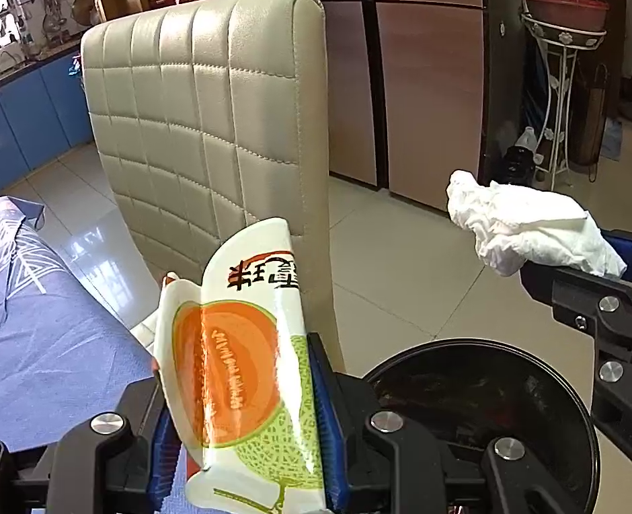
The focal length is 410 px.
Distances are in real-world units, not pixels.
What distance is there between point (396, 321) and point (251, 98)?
1.030m

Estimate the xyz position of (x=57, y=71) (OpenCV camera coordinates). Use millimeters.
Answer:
(-1880, -1395, 2414)

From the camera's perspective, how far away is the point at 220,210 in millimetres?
411

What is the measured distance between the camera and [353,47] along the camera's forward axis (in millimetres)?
1364

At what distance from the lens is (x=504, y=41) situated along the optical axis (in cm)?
119.2

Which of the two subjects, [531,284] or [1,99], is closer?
[531,284]

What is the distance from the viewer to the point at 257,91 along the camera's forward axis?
11.19 inches

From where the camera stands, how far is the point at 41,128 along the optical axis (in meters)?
2.474

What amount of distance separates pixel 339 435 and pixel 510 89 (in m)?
1.651

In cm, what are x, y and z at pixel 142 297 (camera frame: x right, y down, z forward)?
(-65.1, 15.9, 146.0)

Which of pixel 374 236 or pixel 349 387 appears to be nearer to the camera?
pixel 349 387

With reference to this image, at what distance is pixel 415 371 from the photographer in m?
0.342

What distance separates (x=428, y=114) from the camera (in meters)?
1.349

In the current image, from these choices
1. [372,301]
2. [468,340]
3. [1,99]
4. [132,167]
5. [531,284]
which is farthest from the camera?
[1,99]

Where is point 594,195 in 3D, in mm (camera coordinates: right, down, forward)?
(1299, -259, 1579)

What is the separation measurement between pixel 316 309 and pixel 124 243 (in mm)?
1595

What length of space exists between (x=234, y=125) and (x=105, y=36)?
0.265 metres

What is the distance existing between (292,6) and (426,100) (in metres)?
1.200

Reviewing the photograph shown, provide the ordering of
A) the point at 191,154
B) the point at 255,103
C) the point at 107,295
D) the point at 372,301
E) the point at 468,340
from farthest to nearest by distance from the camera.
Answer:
the point at 107,295 → the point at 372,301 → the point at 191,154 → the point at 468,340 → the point at 255,103

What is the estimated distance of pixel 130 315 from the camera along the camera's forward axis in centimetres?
139.3

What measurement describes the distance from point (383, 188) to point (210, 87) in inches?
58.87

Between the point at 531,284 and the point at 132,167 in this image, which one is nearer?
the point at 531,284

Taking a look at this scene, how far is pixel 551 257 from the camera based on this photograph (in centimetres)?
13.2
